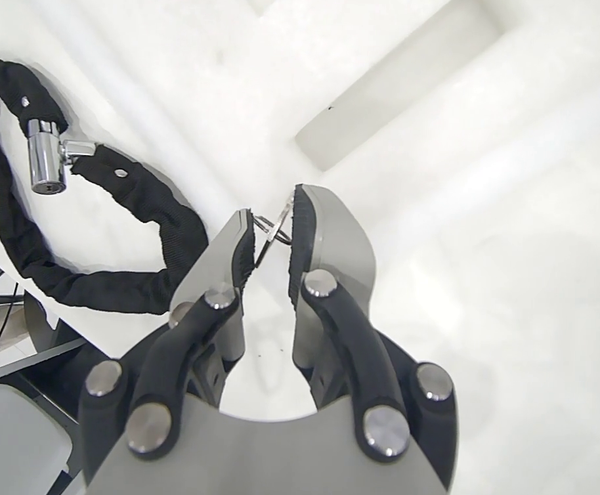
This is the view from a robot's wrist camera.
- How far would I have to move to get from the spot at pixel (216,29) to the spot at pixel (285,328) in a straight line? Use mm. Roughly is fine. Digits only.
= 192
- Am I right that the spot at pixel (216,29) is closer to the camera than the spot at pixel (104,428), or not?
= no
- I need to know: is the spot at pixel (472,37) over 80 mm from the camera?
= yes
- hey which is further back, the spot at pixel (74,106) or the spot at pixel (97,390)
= spot at pixel (74,106)
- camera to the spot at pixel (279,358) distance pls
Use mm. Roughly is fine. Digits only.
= 247
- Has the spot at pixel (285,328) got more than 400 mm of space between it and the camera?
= no
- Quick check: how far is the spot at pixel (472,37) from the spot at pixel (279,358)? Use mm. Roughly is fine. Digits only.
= 229
